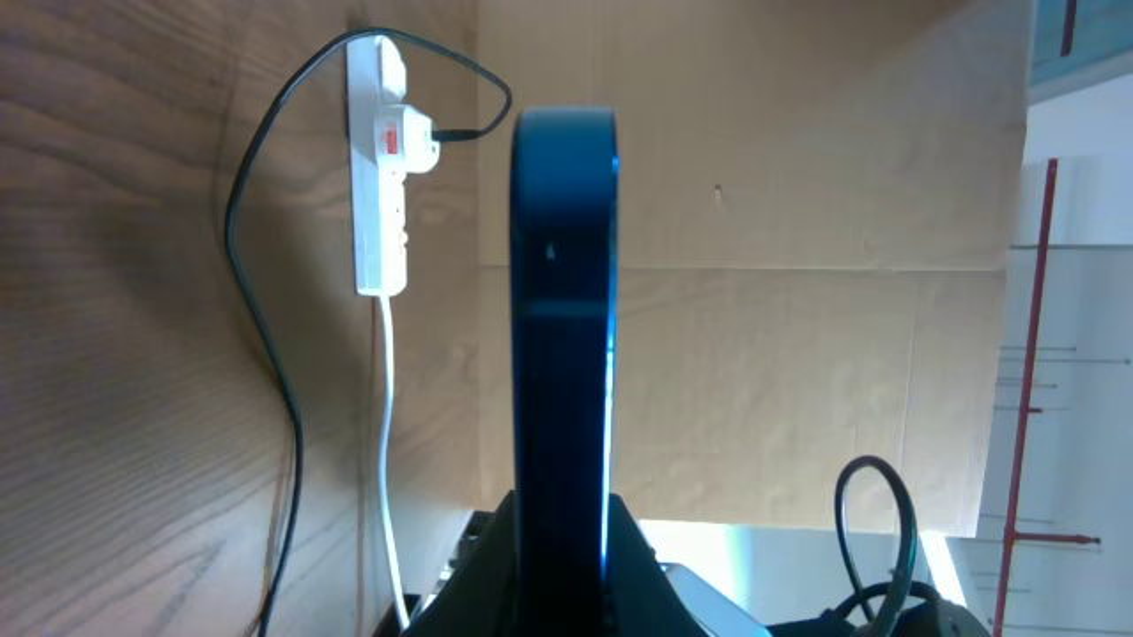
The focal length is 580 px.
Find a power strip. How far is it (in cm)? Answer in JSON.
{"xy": [395, 149], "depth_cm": 44.0}
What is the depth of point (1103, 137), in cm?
228.5
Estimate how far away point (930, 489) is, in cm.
89.0
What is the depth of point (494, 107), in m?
0.870
